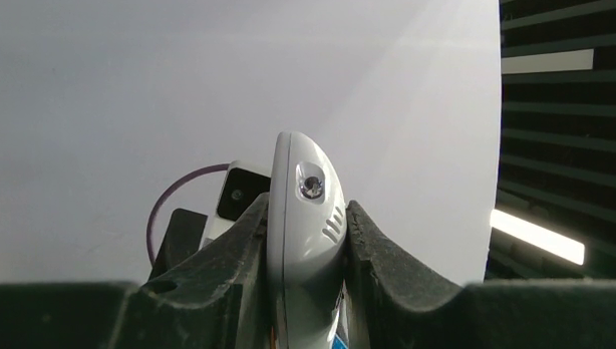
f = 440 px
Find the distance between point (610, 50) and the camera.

About 2.077 metres.

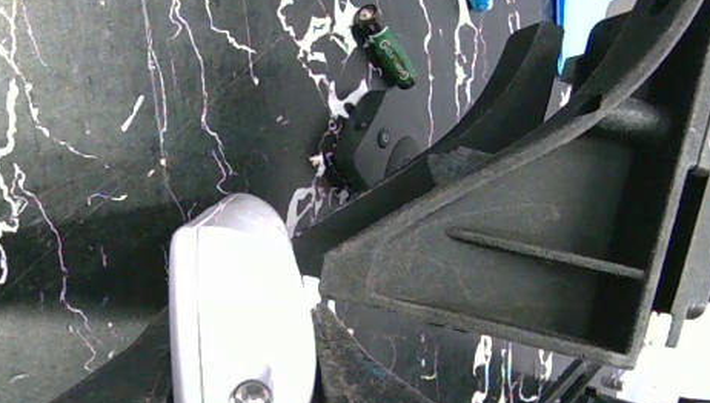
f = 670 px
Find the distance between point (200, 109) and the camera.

About 0.207 metres.

